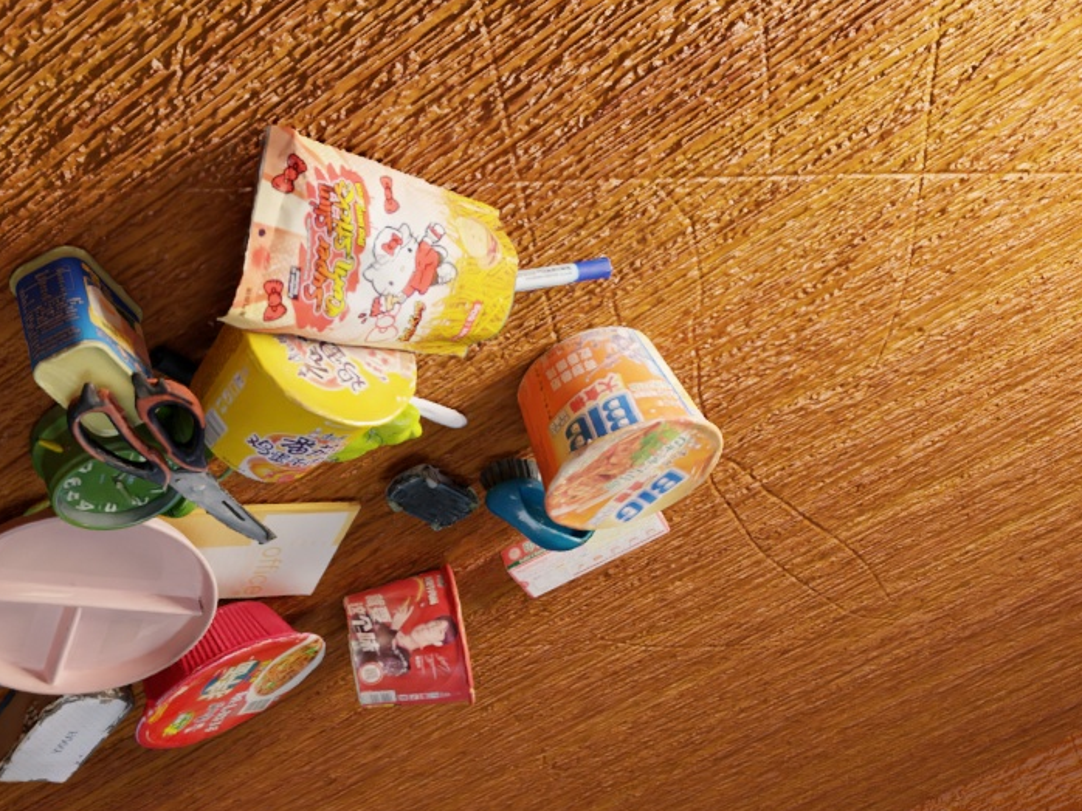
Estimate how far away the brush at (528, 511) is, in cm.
128.6
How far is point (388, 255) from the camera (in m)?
0.901
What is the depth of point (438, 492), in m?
1.230
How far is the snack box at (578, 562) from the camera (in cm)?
140.8
